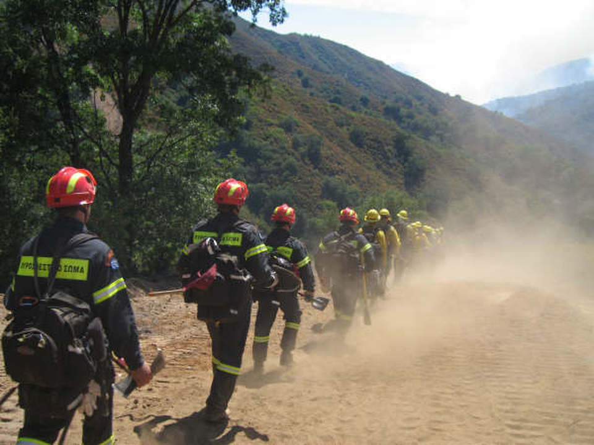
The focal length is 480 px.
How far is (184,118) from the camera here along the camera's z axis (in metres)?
15.7

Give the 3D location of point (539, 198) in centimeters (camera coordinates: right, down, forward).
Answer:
(3633, -366, 7144)

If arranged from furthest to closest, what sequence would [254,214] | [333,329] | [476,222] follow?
[476,222]
[254,214]
[333,329]

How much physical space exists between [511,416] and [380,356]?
8.27ft

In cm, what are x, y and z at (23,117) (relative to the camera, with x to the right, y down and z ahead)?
(-744, -285, 1298)

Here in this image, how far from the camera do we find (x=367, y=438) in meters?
4.62

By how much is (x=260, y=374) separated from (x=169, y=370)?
3.98 feet

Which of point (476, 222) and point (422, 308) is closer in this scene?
point (422, 308)

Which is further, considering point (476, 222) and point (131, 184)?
point (476, 222)

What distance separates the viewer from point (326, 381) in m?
6.28

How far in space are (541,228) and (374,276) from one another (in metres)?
59.4

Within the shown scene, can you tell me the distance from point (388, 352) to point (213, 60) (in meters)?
10.1

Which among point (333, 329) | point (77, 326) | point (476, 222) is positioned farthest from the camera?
point (476, 222)

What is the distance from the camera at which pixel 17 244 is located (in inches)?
491

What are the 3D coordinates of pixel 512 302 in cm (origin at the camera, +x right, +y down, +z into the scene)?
(482, 180, 1070)

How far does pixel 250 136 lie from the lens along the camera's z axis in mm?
57594

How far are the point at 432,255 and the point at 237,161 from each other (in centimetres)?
859

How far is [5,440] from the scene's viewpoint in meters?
4.12

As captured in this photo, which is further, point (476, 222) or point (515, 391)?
point (476, 222)

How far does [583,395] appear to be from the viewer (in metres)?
5.67

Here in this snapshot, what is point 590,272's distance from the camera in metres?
25.6

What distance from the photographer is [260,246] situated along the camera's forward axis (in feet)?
15.5

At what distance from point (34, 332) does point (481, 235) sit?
2164 inches
